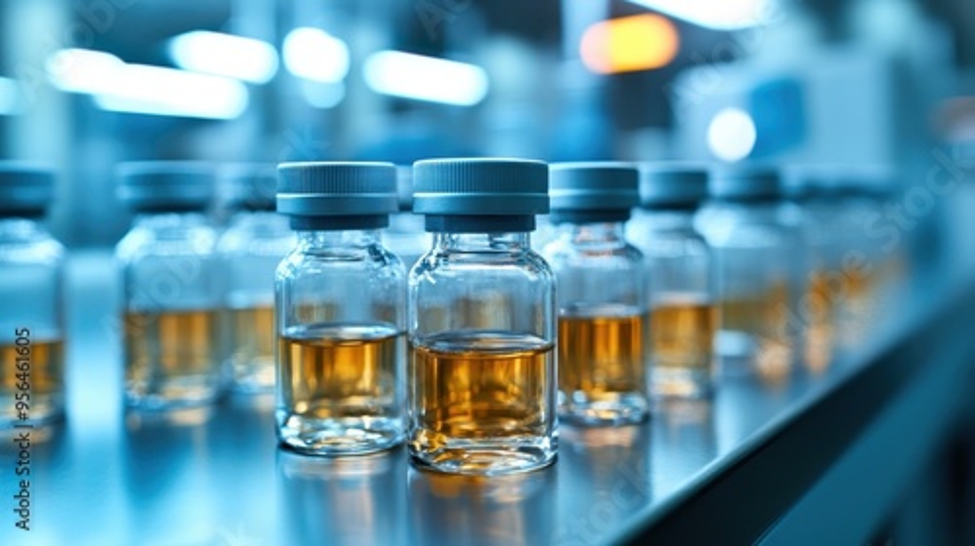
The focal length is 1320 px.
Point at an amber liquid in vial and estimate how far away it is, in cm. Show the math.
Location: (482, 402)
Opposite edges: (410, 394), (554, 408)
Size in pixels = sqrt((554 - 410)**2 + (408 - 394)**2) = 145 px
Real size ~ 2.6 cm
Depth = focal length * real size / size in pixels = 1320 * 2.6 / 145 = 23.7 cm
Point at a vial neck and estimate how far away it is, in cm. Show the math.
Location: (482, 242)
Opposite edges: (433, 242), (529, 242)
Size in pixels = 529 - 433 = 96 px
Real size ~ 1.7 cm
Depth = focal length * real size / size in pixels = 1320 * 1.7 / 96 = 23.4 cm
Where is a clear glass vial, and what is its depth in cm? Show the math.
Location: (482, 322)
Opposite edges: (482, 162), (482, 470)
Size in pixels = 470 - 162 = 308 px
Real size ~ 5.5 cm
Depth = focal length * real size / size in pixels = 1320 * 5.5 / 308 = 23.6 cm
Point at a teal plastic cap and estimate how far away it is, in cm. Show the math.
Location: (480, 188)
Opposite edges: (414, 186), (546, 188)
Size in pixels = sqrt((546 - 414)**2 + (188 - 186)**2) = 132 px
Real size ~ 2.2 cm
Depth = focal length * real size / size in pixels = 1320 * 2.2 / 132 = 22.0 cm
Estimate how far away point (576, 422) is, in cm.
26.8
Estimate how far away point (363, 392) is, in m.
0.246
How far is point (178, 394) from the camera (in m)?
0.286
